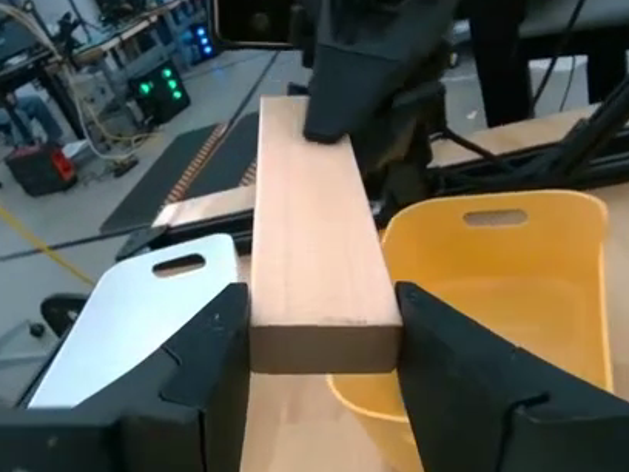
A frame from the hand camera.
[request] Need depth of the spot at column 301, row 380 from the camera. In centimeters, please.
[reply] 39.6 cm
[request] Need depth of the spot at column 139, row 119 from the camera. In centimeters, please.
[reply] 434.1 cm
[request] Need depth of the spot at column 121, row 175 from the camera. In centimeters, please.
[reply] 355.1 cm
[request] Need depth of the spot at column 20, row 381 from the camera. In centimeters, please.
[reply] 192.8 cm
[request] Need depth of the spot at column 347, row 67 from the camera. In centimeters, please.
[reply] 16.9 cm
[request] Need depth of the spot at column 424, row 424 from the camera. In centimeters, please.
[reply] 8.9 cm
